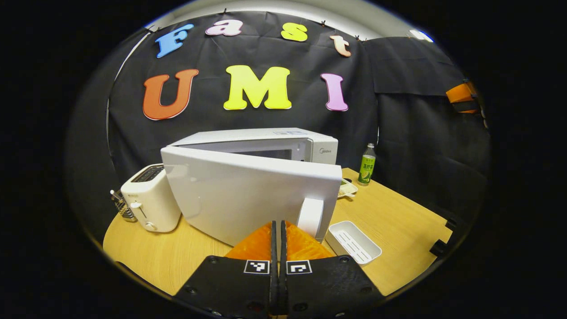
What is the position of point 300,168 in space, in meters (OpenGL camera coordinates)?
(0.017, -0.010, -0.144)

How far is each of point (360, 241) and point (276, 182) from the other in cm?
28.1

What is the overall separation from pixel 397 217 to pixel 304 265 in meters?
0.470

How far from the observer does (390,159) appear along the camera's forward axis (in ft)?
2.857

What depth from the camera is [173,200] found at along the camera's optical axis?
301 mm

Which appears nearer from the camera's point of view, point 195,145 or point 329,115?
point 195,145

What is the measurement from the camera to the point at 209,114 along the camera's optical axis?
1.872 ft

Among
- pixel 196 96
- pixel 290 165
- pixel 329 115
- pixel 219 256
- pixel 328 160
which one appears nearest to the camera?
pixel 219 256

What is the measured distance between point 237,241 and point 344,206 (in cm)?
35.6

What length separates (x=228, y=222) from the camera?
200 millimetres

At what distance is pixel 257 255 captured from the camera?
3.00 inches

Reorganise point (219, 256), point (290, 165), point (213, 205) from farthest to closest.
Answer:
1. point (213, 205)
2. point (290, 165)
3. point (219, 256)

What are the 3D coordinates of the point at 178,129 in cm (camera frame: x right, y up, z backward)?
(-48.1, 15.6, -51.6)

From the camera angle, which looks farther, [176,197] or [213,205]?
[176,197]

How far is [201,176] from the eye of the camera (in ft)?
0.584

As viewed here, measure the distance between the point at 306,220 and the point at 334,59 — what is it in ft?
3.561

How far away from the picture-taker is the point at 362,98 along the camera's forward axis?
794 mm

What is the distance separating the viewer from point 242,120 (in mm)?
646

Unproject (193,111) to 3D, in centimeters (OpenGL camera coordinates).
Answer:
(-41.4, 25.4, -53.0)

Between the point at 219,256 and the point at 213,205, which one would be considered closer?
the point at 219,256

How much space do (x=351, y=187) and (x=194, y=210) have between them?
1.734 feet

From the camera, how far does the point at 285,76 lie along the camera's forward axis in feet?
2.184

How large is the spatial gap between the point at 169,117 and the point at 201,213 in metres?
0.564
